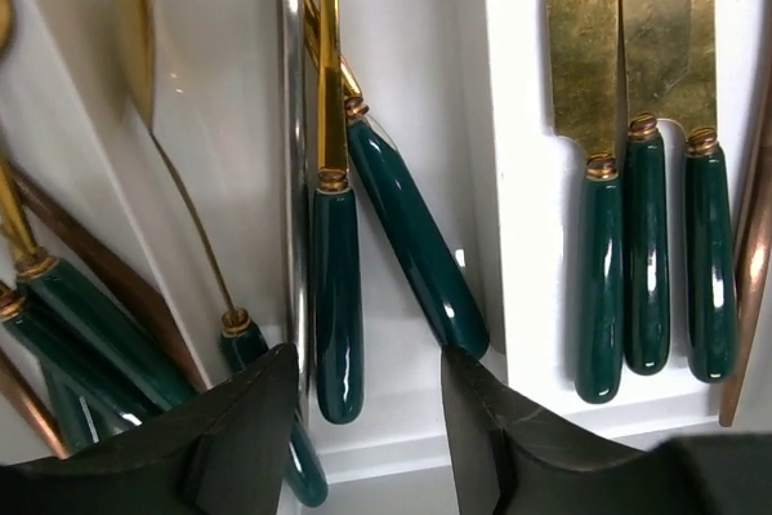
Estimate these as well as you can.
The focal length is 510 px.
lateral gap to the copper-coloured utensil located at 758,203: 11 cm to the right
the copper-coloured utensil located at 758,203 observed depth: 14 cm
